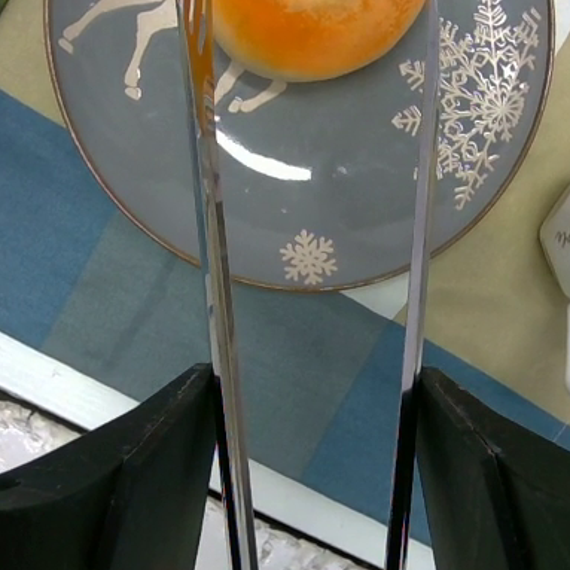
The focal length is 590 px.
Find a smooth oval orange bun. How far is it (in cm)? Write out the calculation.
Pixel: (320, 30)
Endpoints: (213, 11), (418, 11)
Apparent size = 418 - 213 = 205 px
Actual size: about 8.1 cm
Distance = focal length * actual size / apparent size = 590 * 8.1 / 205 = 23.3 cm
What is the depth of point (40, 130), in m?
0.250
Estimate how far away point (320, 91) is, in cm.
25.8
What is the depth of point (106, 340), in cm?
27.0
